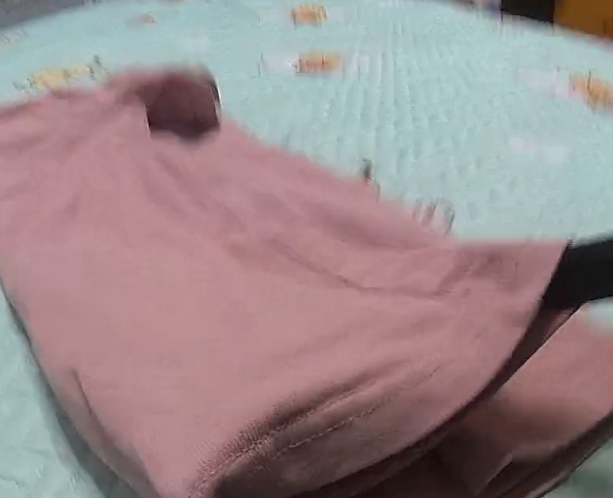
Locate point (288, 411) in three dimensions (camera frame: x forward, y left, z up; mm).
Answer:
(135, 4, -38)

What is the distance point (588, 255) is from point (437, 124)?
0.364 metres

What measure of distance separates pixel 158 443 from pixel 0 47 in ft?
3.986

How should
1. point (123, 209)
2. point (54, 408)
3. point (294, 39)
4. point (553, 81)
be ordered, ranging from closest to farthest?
point (54, 408) < point (123, 209) < point (553, 81) < point (294, 39)

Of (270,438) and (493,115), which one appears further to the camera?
(493,115)

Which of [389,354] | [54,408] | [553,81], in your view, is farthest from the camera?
[553,81]

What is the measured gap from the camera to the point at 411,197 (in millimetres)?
374

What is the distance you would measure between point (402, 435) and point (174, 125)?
0.368m

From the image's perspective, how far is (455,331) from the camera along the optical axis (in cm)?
16.8

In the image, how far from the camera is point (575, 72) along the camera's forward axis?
0.700 m

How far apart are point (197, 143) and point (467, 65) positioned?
420mm

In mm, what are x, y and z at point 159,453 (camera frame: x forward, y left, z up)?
(132, 35, -49)

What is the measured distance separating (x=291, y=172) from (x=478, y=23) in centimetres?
77.2

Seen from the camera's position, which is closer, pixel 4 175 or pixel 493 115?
pixel 4 175

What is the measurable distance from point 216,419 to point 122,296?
10.2 centimetres

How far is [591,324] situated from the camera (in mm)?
240

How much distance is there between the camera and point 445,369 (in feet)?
0.482

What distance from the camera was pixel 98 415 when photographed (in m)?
0.160

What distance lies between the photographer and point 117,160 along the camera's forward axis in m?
0.371

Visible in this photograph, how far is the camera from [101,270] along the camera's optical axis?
0.835 ft

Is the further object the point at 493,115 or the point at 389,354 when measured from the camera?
the point at 493,115

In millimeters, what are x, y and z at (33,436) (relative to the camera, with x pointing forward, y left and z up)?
(204, 106, -71)

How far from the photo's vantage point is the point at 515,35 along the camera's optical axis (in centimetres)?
88.6
